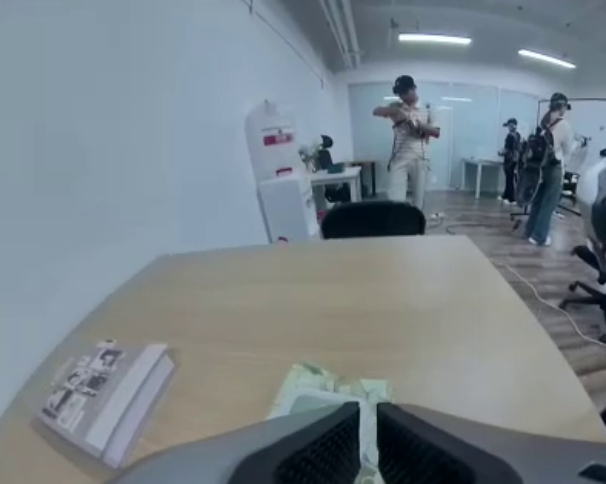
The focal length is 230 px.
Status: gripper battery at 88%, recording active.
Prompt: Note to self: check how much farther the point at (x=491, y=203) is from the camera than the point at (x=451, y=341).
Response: 327.6 cm

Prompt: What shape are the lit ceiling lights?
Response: Long, thin rectangles

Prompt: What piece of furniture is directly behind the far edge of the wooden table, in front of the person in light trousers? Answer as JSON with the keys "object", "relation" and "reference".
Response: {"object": "black chair", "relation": "next to", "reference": "wooden table"}

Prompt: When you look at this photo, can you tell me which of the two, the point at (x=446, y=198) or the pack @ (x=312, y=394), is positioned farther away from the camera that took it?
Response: the point at (x=446, y=198)

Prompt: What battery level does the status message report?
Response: The gripper battery is at 88%.

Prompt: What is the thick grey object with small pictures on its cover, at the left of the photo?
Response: A book

